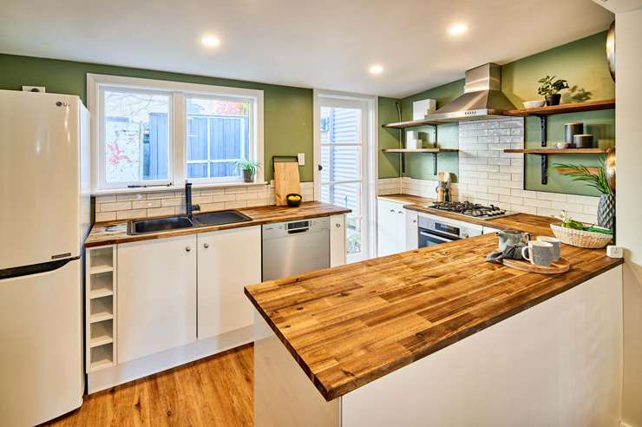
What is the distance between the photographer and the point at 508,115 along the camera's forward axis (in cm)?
290

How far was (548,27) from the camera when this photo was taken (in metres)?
2.35

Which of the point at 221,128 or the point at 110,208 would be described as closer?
the point at 110,208

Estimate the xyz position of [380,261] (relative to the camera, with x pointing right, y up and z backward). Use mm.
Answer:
(299, -242, -1735)

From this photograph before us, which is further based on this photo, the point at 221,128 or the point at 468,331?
the point at 221,128

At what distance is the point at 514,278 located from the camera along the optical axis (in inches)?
58.2

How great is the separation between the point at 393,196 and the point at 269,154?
167 centimetres

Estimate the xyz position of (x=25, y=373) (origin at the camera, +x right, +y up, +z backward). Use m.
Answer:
(-1.58, -0.86, -1.85)

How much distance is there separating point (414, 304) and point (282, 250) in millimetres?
1804

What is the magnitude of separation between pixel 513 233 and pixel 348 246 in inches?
106

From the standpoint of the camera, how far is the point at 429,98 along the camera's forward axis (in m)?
3.94

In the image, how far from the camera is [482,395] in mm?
1149

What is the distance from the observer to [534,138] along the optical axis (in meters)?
2.97

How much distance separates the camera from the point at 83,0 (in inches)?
69.4

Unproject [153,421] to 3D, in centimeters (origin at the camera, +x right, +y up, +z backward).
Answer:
(-96, -119, -198)

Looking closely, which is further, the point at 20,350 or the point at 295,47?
the point at 295,47

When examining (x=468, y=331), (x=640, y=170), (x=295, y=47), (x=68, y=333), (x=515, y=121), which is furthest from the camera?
(x=515, y=121)

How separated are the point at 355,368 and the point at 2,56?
3110 mm

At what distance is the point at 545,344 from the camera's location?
1380 millimetres

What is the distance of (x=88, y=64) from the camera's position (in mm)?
2648

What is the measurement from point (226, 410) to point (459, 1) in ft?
8.90

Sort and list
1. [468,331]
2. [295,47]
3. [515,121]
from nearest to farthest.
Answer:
[468,331] → [295,47] → [515,121]

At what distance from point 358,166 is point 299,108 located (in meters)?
1.09
